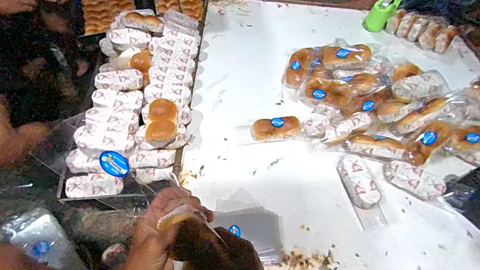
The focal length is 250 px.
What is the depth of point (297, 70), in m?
0.88
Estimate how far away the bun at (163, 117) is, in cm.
69.1
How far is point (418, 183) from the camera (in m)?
0.67
